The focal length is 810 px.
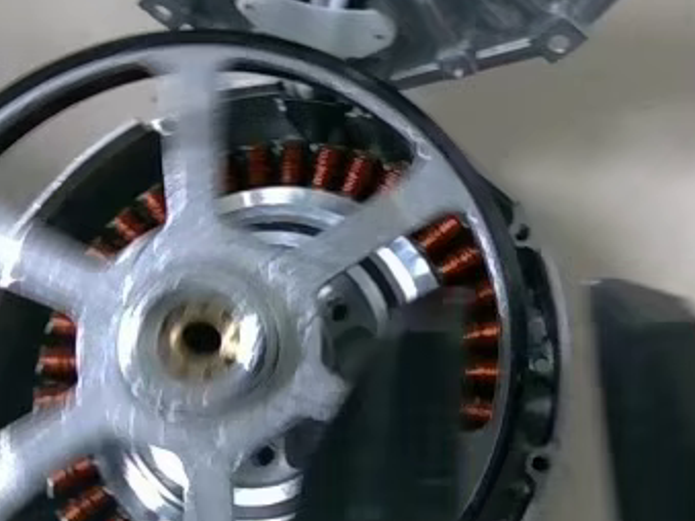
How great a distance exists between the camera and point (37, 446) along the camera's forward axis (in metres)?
0.097

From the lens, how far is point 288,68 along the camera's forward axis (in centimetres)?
11.5

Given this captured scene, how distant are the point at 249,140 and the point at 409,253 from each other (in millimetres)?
30

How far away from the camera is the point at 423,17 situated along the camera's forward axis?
11.3cm

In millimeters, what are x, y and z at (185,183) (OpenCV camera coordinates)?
(-19, -9, 98)

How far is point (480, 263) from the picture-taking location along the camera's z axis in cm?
10.4

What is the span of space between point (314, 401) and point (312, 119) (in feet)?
0.140

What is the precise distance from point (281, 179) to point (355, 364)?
3.0cm

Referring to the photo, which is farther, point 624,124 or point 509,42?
point 624,124

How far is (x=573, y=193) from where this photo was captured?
145mm

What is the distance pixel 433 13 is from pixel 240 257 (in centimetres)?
4.5

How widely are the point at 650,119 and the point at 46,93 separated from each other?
0.104m

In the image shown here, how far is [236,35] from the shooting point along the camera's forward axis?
10.4cm

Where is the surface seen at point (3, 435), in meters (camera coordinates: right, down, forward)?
(-0.045, 0.023, 0.113)

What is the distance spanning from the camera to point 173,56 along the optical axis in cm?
10.1

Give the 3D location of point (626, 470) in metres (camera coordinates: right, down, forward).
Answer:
(0.029, 0.022, 0.081)

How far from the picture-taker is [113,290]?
0.096 meters

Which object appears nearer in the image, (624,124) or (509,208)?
(509,208)

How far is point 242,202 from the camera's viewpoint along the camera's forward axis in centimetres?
11.6

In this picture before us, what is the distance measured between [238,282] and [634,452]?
48mm
